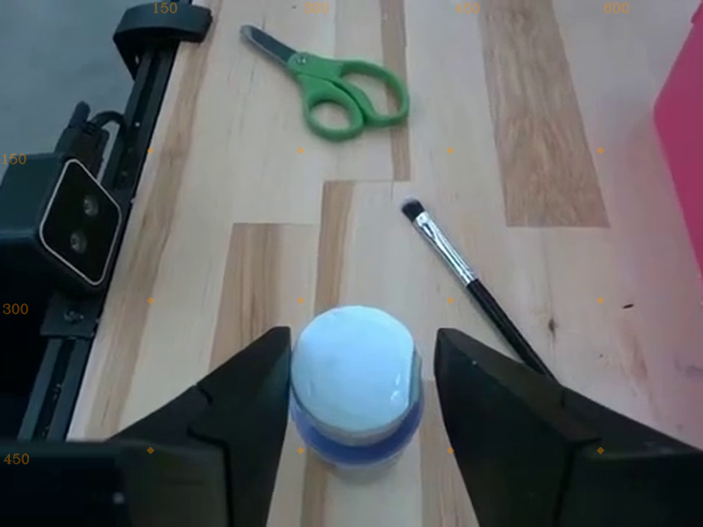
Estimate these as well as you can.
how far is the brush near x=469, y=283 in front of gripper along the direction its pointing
9.4 centimetres
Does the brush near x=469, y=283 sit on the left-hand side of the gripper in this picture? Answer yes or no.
No
